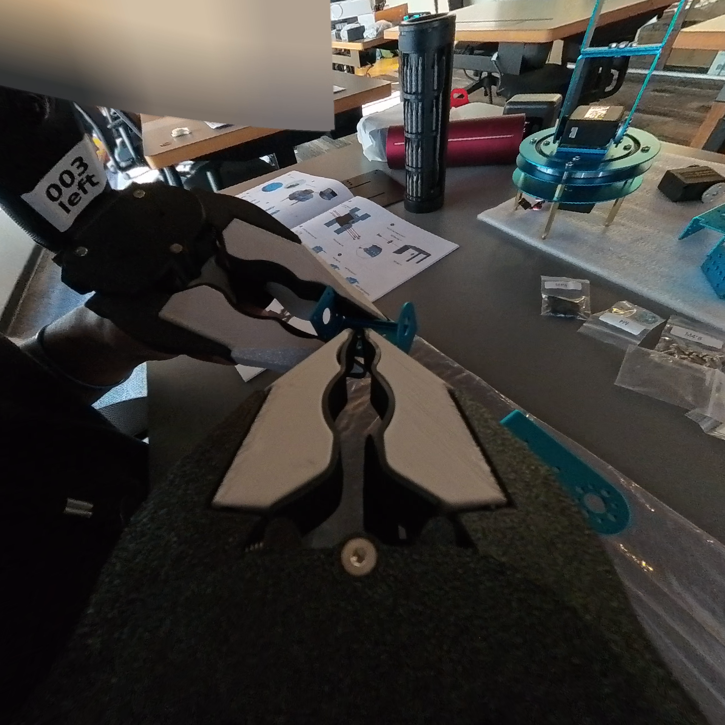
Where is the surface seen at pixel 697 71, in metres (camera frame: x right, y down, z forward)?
(2.922, -2.540, 2.652)

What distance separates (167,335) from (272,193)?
0.479 metres

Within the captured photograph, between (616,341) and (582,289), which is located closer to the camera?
(616,341)

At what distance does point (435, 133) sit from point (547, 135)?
12.0 centimetres

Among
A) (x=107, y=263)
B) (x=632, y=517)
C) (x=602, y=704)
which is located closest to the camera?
(x=602, y=704)

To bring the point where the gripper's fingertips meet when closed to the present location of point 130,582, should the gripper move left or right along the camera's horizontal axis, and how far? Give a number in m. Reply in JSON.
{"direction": "left", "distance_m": 0.039}

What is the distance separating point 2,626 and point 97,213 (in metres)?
0.193

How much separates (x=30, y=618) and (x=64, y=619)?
0.015m

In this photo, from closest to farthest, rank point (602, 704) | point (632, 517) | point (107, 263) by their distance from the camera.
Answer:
point (602, 704), point (107, 263), point (632, 517)

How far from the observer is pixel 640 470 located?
19.0cm

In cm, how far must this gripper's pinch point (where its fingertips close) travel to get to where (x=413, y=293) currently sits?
19.0

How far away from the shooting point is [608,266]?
30.0cm

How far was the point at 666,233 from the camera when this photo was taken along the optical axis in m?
0.316

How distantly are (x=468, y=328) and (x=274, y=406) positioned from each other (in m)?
0.234

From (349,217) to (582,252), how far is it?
11.36 inches

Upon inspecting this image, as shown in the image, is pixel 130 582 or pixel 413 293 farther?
pixel 413 293

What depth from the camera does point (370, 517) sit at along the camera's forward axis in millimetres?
195

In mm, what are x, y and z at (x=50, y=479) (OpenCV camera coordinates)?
(-178, 67, 173)

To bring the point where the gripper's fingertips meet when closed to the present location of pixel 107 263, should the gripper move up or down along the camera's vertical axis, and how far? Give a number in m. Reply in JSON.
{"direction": "up", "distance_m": 0.033}

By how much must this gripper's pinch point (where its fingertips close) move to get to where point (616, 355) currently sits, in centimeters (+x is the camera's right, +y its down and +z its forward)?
(20.3, 1.0, 9.0)

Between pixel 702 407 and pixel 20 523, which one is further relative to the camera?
pixel 702 407

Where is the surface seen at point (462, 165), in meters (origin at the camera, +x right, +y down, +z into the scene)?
(0.162, -0.318, 0.491)

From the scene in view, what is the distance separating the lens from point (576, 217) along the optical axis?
1.172 feet

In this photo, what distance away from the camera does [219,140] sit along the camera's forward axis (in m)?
0.835

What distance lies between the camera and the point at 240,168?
127.0 cm

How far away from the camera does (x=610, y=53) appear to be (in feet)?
0.808

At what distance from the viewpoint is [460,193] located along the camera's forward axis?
44.2cm
